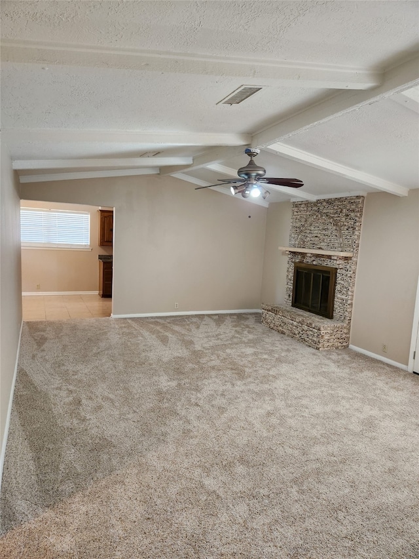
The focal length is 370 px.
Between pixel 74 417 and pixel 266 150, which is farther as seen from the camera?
pixel 266 150

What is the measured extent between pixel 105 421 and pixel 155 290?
4109 mm

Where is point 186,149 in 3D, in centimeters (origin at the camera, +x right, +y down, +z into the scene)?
(-29, -170, 476)

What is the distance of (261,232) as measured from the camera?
794cm

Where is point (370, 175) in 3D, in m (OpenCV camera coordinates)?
(2.02, -1.30, 4.59)

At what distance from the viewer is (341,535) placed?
6.86 feet

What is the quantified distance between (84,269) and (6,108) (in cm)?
708

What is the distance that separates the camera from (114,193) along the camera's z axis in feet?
21.9

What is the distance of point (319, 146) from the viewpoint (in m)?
3.85

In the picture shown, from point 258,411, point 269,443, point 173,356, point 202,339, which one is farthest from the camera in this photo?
point 202,339

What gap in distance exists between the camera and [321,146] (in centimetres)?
384

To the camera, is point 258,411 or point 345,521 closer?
point 345,521

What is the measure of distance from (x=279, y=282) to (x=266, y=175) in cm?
253

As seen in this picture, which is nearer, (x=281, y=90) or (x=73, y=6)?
(x=73, y=6)

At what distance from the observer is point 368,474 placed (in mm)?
2658

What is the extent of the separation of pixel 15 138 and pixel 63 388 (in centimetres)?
245

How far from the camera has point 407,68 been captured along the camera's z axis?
6.97 feet

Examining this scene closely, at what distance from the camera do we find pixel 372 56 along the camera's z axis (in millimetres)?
2055

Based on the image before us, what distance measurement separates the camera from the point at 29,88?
2074 mm

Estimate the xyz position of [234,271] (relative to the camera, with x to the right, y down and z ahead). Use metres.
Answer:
(0.54, -0.17, 7.83)

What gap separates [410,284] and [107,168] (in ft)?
15.9

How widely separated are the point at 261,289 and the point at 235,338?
7.87 ft

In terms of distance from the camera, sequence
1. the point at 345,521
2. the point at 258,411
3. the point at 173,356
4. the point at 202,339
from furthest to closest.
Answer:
1. the point at 202,339
2. the point at 173,356
3. the point at 258,411
4. the point at 345,521
